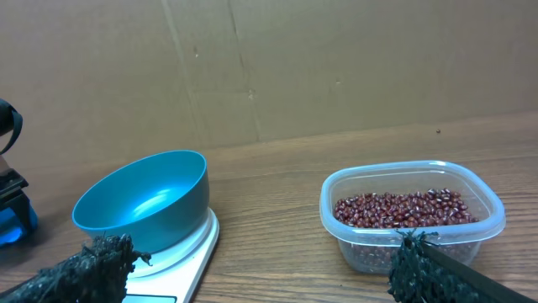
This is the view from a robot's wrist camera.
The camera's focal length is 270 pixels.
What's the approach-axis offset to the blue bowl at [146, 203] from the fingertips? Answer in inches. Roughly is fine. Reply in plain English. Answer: In the pointing direction, the distance still to close between the jaws and the blue bowl at [146, 203] is 10 inches.
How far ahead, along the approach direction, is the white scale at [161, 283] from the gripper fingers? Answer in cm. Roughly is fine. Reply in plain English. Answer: The fingertips would come level with the white scale at [161, 283] after a forward move of 14 centimetres.
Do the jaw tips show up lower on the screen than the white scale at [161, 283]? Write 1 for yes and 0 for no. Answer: 0.
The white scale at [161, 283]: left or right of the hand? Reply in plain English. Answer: The lateral correction needed for the white scale at [161, 283] is to the left.
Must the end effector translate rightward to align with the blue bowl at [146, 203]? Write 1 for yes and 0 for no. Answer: 0
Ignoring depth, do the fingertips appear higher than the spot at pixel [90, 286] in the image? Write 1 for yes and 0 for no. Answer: 1.
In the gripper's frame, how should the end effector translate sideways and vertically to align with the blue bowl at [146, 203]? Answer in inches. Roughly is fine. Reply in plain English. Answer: To center the blue bowl at [146, 203] on the tool axis, the gripper moves 7 inches to the left and 7 inches down.
